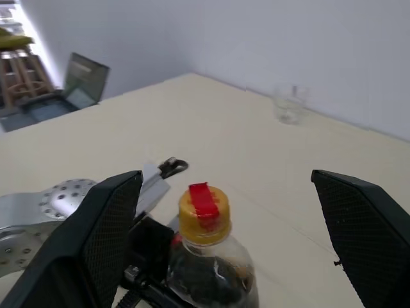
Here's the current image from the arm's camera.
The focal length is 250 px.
estimated depth of the yellowish cap at 204,212:
12.2 cm
the yellowish cap at 204,212 width across:
2.5 cm
